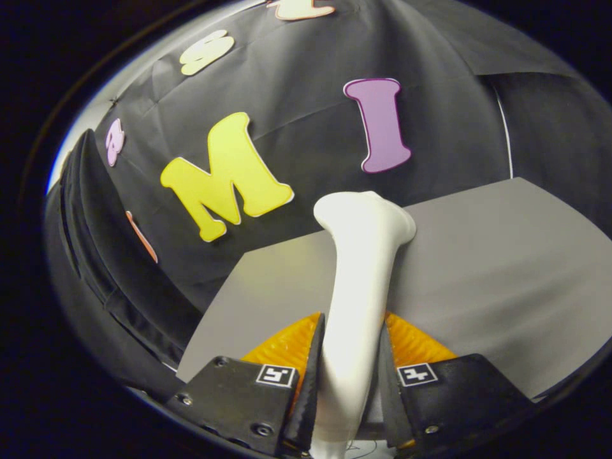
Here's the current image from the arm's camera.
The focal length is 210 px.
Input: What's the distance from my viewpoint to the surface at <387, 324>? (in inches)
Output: 4.2 in
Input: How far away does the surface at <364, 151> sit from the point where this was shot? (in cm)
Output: 45.8 cm
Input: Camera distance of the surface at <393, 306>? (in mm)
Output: 129 mm
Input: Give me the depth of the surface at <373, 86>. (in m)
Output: 0.351 m
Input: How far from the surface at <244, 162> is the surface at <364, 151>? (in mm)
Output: 309 mm
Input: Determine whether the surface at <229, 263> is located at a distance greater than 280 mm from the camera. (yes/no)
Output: yes
